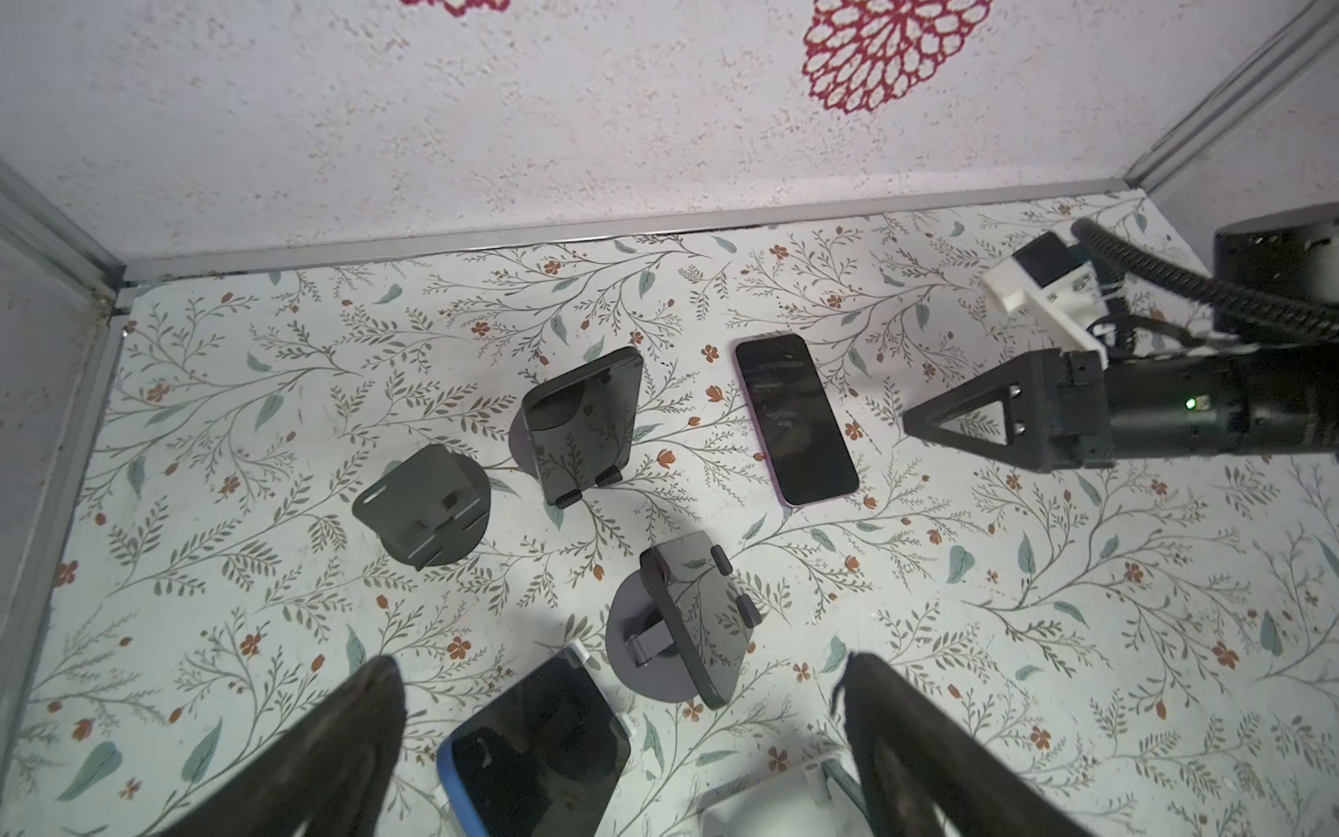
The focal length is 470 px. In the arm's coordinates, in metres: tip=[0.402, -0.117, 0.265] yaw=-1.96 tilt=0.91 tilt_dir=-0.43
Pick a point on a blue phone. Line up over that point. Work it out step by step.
Blue phone: at (535, 747)
Going straight down, the gripper lands at: (607, 665)
Offset right in the image ≈ -0.034 m
Offset up in the image ≈ -0.030 m
Image right, in the arm's axes = (cos(yaw), sin(yaw)) = (cos(-1.96), sin(-1.96)) = (-0.379, -0.925)
Image up, in the arm's axes = (-sin(yaw), cos(yaw)) = (0.925, -0.379)
Move = offset right * image right + offset up * image up = -0.034 * (-0.379, -0.925) + (-0.030) * (0.925, -0.379) = (-0.015, 0.043) m
Target = tip + move = (0.402, -0.117) + (-0.015, 0.043) = (0.387, -0.074) m
Distance to move = sqrt((-0.015)^2 + 0.043^2) = 0.046 m
Lined up to begin with (within 0.02 m)? 0.046 >= 0.02, so no
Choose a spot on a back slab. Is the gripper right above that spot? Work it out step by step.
Back slab: at (583, 424)
Going straight down, the gripper lands at: (607, 665)
Offset right in the image ≈ -0.018 m
Offset up in the image ≈ 0.122 m
Image right, in the arm's axes = (cos(yaw), sin(yaw)) = (cos(-1.96), sin(-1.96)) = (-0.379, -0.925)
Image up, in the arm's axes = (-sin(yaw), cos(yaw)) = (0.925, -0.379)
Move = offset right * image right + offset up * image up = -0.018 * (-0.379, -0.925) + 0.122 * (0.925, -0.379) = (0.120, -0.030) m
Target = tip + move = (0.402, -0.117) + (0.120, -0.030) = (0.522, -0.147) m
Distance to move = sqrt(0.120^2 + (-0.030)^2) = 0.124 m
Lined up (within 0.02 m)? 0.124 >= 0.02, so no
